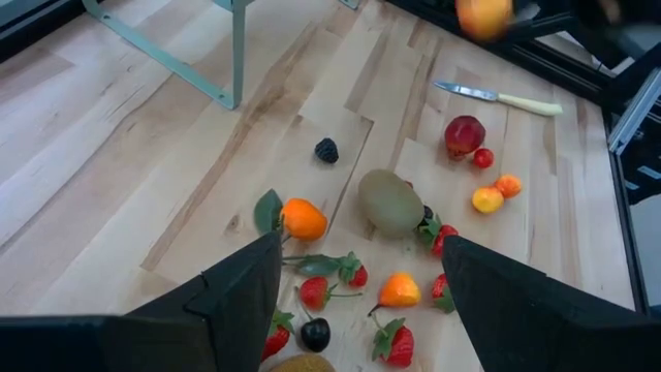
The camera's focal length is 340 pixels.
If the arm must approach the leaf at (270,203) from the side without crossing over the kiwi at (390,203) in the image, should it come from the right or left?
left

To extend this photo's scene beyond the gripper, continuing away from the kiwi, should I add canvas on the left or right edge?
left

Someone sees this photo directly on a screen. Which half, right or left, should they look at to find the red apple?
right

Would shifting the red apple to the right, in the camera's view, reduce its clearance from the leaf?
no

